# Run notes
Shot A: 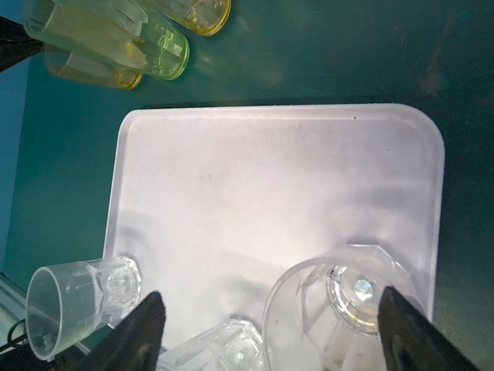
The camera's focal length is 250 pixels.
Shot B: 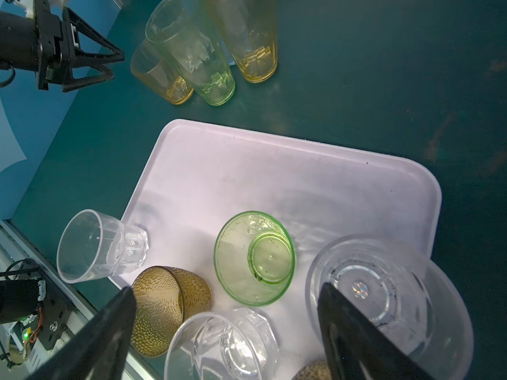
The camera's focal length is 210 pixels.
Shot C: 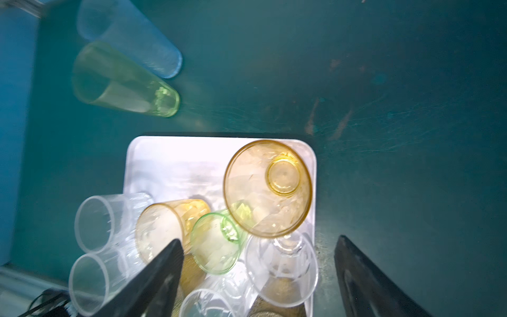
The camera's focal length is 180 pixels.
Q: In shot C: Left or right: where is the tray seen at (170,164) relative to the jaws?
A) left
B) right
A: A
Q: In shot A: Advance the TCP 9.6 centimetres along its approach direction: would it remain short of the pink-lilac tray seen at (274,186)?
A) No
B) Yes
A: B
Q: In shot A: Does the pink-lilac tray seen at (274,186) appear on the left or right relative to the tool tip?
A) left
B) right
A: B
